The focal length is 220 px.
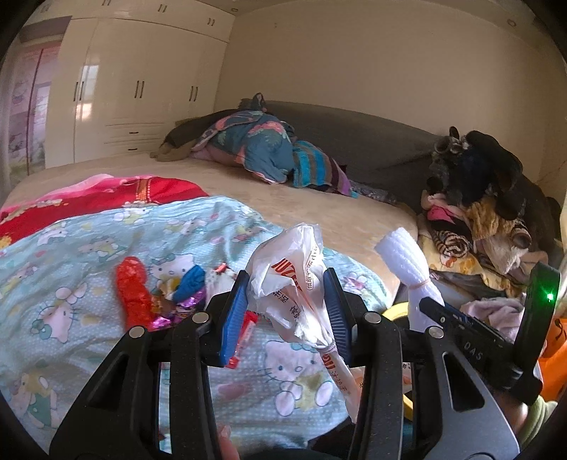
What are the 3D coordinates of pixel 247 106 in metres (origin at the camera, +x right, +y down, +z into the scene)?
(-0.374, -1.243, 2.027)

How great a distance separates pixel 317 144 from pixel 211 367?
1.805 metres

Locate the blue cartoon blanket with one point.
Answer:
[89,247]

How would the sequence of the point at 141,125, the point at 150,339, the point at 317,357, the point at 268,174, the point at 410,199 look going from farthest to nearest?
1. the point at 141,125
2. the point at 410,199
3. the point at 268,174
4. the point at 317,357
5. the point at 150,339

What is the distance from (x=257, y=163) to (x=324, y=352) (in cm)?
102.3

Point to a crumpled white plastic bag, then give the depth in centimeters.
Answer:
[291,272], 12.0 centimeters

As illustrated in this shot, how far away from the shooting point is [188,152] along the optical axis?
144.6 centimetres

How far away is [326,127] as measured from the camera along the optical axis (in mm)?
1707

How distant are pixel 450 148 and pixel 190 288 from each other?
4.316ft

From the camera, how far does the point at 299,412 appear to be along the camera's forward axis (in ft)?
0.605

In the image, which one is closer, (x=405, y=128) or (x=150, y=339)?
(x=150, y=339)

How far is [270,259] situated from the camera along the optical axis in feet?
0.394

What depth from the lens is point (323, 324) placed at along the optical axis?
118 mm

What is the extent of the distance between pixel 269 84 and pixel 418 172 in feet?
6.257

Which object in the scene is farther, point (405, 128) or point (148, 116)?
point (148, 116)

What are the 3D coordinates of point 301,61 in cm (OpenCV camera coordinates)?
(19.6, -177.3, 186.6)

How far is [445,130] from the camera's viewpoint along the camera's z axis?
1291 mm

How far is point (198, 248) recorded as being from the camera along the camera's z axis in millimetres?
433

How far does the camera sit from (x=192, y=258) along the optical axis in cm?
40.3
